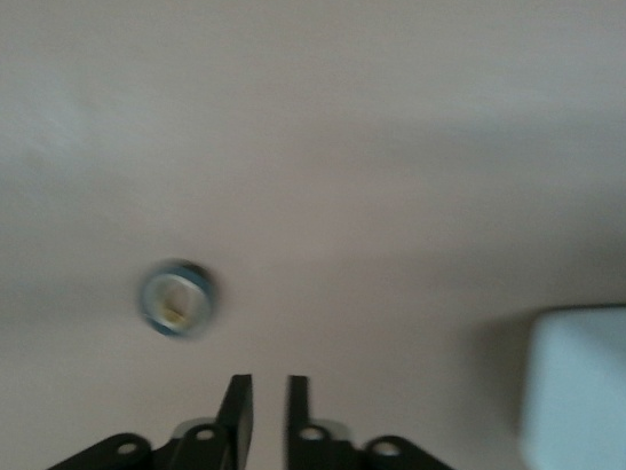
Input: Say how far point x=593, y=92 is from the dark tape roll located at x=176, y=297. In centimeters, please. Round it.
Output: Around 34 cm.
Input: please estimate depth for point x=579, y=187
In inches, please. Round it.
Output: Somewhere near 13 in.
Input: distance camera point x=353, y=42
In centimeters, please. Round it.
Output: I'd say 30 cm.
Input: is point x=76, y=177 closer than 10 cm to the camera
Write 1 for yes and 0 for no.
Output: 0
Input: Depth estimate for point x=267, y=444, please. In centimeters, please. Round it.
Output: Roughly 36 cm.
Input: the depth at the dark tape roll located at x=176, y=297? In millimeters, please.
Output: Close to 329 mm.
